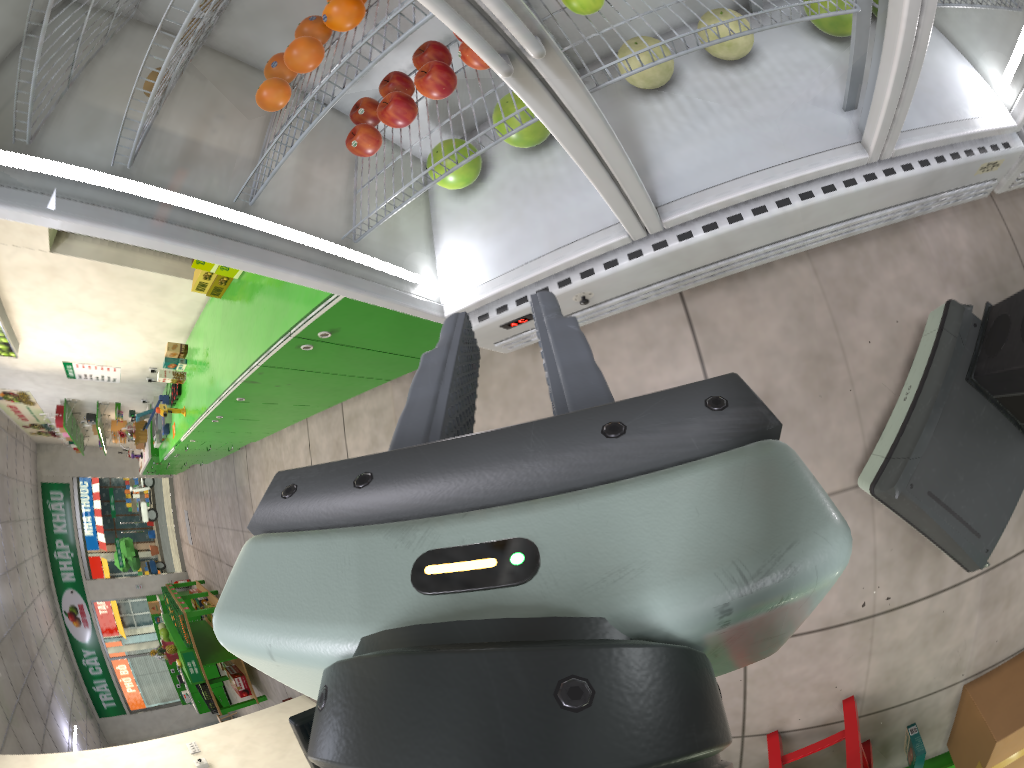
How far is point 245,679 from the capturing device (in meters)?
3.02

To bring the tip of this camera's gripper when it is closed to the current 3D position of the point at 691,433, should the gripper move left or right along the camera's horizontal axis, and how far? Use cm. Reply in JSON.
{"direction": "right", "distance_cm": 3.5}

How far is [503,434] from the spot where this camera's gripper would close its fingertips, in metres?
0.11

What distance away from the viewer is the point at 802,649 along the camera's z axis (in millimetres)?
784

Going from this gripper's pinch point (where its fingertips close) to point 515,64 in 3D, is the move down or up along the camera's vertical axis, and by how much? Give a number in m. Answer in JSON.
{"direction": "up", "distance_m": 0.328}

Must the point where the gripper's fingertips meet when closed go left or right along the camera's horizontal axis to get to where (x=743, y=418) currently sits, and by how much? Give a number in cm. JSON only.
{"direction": "right", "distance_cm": 4.5}

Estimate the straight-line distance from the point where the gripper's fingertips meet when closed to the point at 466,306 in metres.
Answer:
0.82

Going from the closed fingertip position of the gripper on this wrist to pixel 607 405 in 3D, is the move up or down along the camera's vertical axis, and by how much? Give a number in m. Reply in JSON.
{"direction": "down", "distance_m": 0.032}

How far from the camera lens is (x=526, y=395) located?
1414mm

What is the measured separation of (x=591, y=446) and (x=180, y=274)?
242.0 cm

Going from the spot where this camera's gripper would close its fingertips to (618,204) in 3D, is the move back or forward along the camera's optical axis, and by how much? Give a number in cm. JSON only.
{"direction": "forward", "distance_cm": 45.6}

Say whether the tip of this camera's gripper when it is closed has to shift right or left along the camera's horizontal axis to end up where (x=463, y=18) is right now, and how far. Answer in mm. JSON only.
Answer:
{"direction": "left", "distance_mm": 44}

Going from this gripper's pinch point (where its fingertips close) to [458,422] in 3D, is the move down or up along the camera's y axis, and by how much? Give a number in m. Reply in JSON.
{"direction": "down", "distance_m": 0.040}

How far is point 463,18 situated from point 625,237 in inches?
22.76

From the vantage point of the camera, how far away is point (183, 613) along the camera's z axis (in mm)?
2761

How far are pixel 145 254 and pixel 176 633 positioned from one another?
488.4cm

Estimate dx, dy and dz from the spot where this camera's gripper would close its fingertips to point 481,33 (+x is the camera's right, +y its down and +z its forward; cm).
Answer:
(-2.8, -33.1, 10.1)

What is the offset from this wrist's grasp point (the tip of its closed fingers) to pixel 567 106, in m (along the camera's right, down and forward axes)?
(0.075, -0.326, 0.223)

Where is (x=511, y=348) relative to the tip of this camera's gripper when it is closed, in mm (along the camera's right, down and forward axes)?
(2, -85, 1052)

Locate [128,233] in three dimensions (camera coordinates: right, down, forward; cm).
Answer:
(-60.1, -23.6, 36.5)
